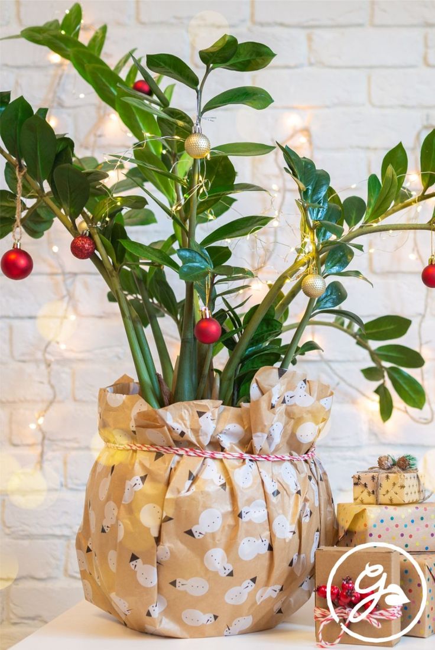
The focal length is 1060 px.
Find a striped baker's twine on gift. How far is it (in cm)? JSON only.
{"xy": [214, 454], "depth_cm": 106.0}
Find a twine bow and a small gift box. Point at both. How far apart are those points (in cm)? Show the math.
Twine bow: pixel (344, 617), depth ≈ 103.4 cm
Small gift box: pixel (351, 597), depth ≈ 103.0 cm
Gap across the image ≈ 2.1 cm
Depth gap = 103.4 − 103.0 = 0.4 cm
Straight-line distance = √(gap across the image² + depth gap²) = √(2.1² + 0.4²) = 2.1 cm
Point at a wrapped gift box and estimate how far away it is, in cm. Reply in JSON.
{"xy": [388, 487], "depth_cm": 112.2}
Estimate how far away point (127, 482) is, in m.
1.062
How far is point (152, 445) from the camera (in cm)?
107.1
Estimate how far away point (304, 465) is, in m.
1.117
